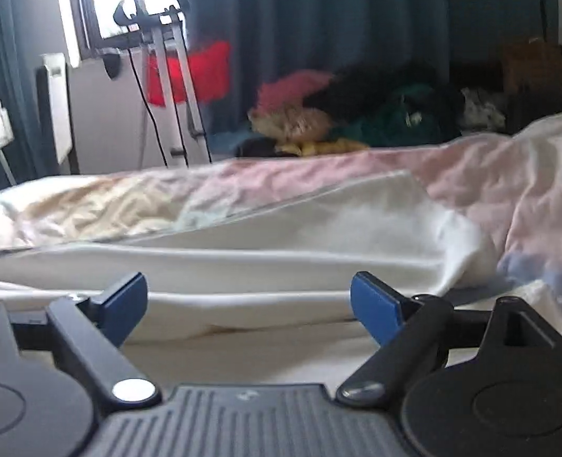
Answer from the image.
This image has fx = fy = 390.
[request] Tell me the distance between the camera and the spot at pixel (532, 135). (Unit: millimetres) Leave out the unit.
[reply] 641
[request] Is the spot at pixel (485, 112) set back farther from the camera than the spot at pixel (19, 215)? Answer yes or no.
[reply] yes
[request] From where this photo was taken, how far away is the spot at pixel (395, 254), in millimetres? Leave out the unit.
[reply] 471
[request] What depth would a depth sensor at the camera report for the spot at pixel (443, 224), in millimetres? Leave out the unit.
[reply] 456
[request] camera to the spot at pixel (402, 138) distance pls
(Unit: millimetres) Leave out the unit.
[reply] 1174
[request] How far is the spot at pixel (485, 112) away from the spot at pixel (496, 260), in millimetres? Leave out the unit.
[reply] 1157
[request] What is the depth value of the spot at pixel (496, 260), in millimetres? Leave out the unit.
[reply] 383
